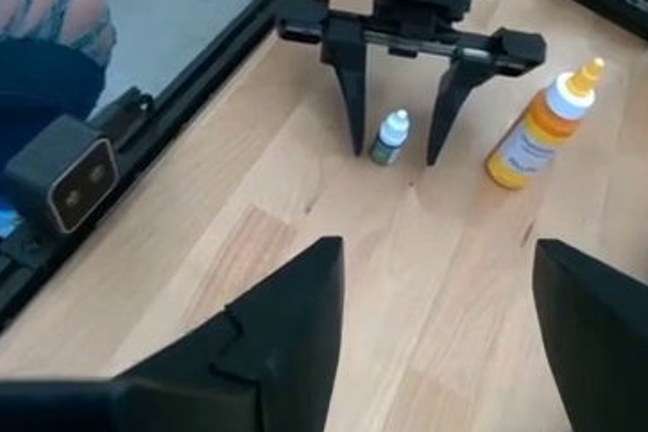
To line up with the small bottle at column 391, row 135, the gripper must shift left.
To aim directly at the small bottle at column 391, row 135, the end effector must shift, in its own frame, down.
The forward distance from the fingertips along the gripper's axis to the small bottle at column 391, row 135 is 26.5cm.
